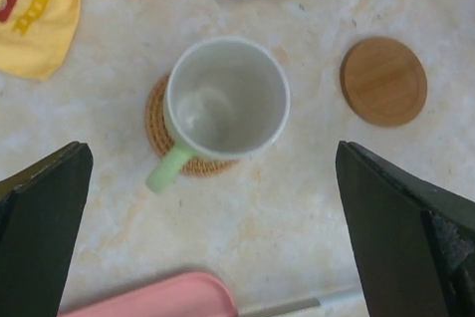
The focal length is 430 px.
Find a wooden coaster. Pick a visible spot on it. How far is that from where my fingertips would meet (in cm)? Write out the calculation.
Where the fingertips would meet: pixel (212, 153), depth ≈ 14.9 cm
Wooden coaster: pixel (382, 72), depth ≈ 41.9 cm
Forward = object depth - fingertip depth = 41.9 - 14.9 = 27.0 cm
Right of the fingertips ≈ 16.7 cm
Down from the fingertips ≈ -4.4 cm
Straight-line distance = √(forward² + right² + down²) = √(27.0² + 16.7² + (-4.4)²) = 32.1 cm
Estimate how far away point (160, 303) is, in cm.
34.3
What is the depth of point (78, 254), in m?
0.344
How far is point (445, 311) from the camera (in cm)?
7.9
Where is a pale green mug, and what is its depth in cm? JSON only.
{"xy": [227, 95], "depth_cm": 37.3}
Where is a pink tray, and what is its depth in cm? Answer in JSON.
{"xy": [182, 304], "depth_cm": 34.6}
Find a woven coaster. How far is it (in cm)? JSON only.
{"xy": [200, 171], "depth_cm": 37.0}
